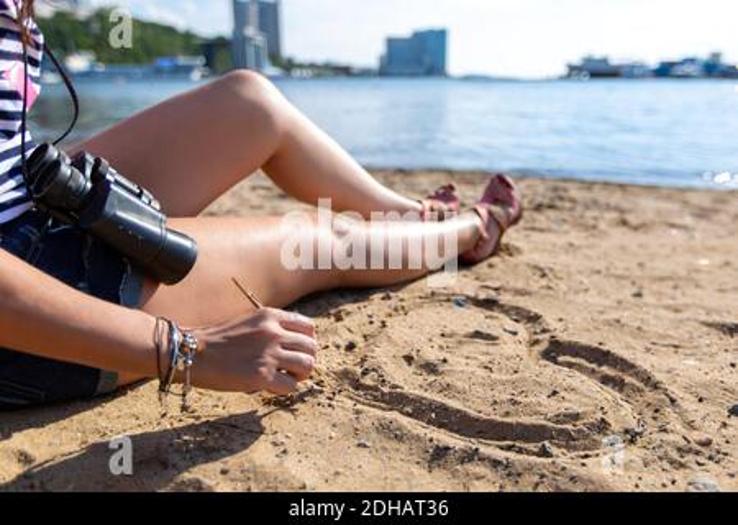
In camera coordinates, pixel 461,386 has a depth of 113.3 cm.
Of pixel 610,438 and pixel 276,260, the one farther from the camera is pixel 276,260.
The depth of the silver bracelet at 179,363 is 97.1 cm.
